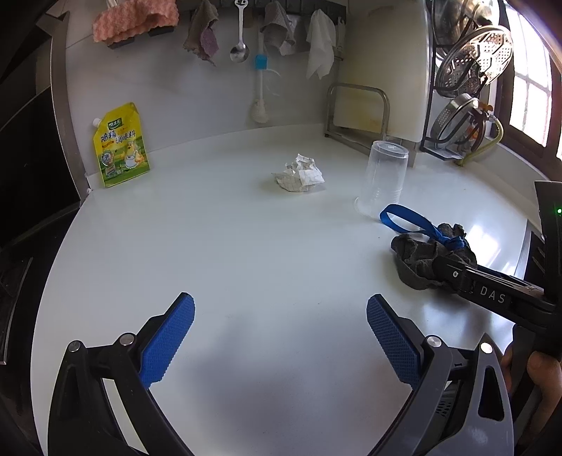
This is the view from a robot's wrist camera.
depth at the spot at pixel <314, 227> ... 250 millimeters.
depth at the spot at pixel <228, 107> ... 433 millimeters.
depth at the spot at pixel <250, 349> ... 142 millimeters.
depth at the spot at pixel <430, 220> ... 264 millimeters.
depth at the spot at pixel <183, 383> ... 116 millimeters.
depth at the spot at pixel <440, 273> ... 162 millimeters.
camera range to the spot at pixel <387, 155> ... 218 millimeters.
